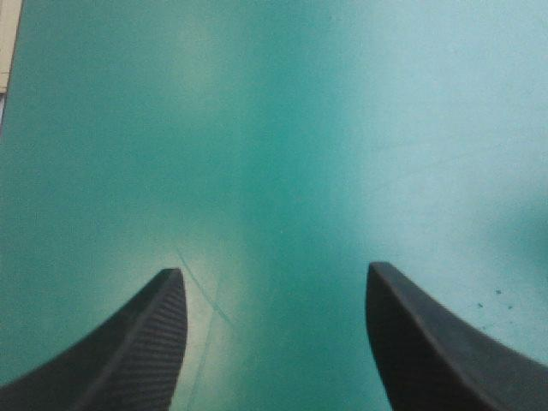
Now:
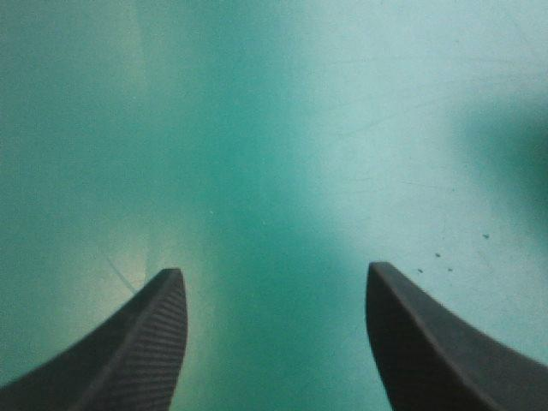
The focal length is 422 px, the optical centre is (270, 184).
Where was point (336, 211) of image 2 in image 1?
[398, 239]
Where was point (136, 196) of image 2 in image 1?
[217, 207]
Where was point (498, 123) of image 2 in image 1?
out of view
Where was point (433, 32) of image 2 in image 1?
[503, 82]
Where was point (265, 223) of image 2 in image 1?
[330, 243]
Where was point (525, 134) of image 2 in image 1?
out of view
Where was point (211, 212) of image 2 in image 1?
[282, 228]
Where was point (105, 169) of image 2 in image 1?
[192, 182]
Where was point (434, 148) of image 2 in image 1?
[496, 189]
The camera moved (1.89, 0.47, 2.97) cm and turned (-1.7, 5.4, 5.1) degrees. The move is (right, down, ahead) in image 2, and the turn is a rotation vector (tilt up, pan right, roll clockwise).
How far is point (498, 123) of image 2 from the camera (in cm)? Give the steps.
Same point in image 1: out of view, so can't triangulate
Estimated depth ≈ 24.3 cm
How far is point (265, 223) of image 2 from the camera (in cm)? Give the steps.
Same point in image 1: (330, 243)
Lens distortion: small
Corrected for the turn = (330, 243) rotated by (1.7, -5.4, -5.1) degrees = (294, 226)
Disparity in x = 294 − 265 = 29 px
Pixels from centre = 294 − 270 = 24 px
Depth = (focal length × move right − pixels from centre × move ahead) / disparity = (422 × 1.89 − 24 × 2.97) / 29 = (797.58 − 71.28) / 29 = 726.3 / 29 = 25.0 cm
